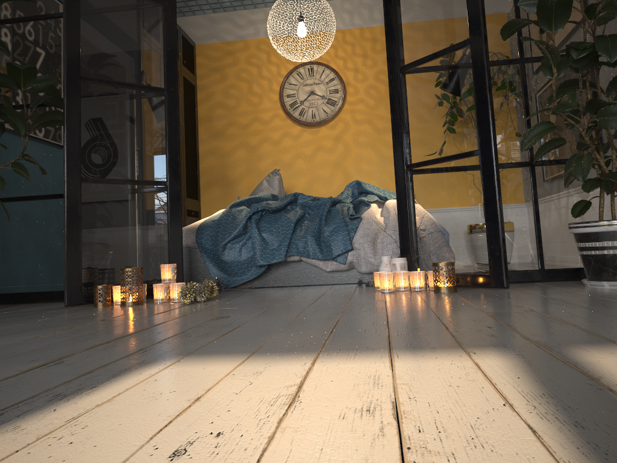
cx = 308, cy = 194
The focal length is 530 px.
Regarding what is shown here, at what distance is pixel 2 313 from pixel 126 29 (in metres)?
1.66

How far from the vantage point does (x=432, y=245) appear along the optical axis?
2795 millimetres

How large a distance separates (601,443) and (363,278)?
287 centimetres

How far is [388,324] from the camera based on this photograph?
159cm

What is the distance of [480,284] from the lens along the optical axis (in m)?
2.54

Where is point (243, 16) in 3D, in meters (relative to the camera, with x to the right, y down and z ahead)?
(-0.74, -2.02, 6.03)

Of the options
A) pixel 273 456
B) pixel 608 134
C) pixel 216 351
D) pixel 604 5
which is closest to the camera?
pixel 273 456

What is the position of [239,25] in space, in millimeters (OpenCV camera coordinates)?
(-780, -1915, 6030)

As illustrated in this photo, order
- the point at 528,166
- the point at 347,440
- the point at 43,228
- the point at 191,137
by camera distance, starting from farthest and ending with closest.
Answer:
the point at 191,137 > the point at 43,228 > the point at 528,166 > the point at 347,440

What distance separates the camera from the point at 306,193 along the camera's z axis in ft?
18.9

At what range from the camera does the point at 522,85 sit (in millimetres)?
2944

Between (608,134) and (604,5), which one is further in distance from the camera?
(608,134)

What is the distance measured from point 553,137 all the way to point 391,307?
60.9 inches

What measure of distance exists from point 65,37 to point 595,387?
289 centimetres

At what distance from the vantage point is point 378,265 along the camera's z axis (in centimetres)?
327

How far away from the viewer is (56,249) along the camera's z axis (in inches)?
127

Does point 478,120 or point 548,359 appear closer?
point 548,359

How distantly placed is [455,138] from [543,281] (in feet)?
2.97

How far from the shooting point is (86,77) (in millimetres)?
2882

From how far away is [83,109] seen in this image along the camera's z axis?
2.86 m

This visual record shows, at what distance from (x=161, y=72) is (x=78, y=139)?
2.14ft

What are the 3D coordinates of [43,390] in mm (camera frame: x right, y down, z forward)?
(-484, 357, 972)

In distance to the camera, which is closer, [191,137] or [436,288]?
[436,288]
